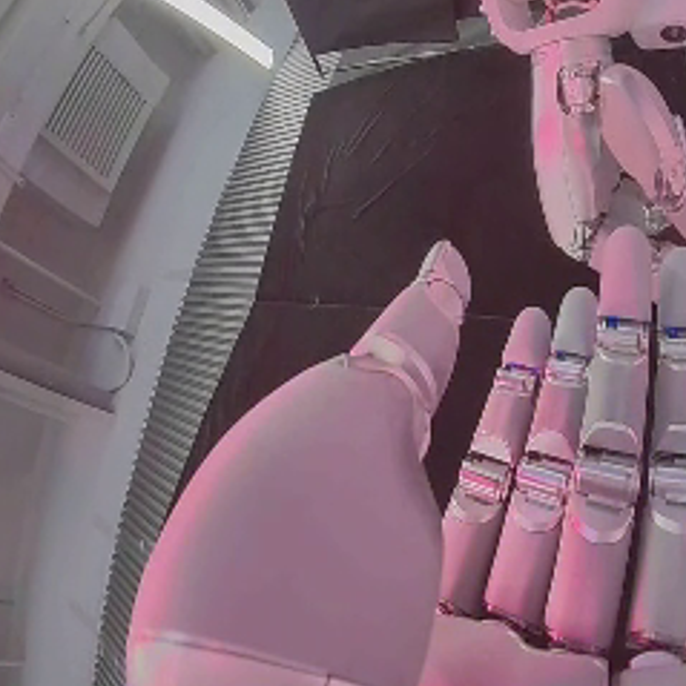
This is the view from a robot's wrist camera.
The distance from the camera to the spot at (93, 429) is 1.59 meters.
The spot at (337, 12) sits 1.17 meters from the camera.
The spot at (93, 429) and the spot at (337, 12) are 1.69 meters apart.
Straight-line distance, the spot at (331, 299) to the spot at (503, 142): 0.56 meters.
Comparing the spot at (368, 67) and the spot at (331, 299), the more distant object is the spot at (368, 67).
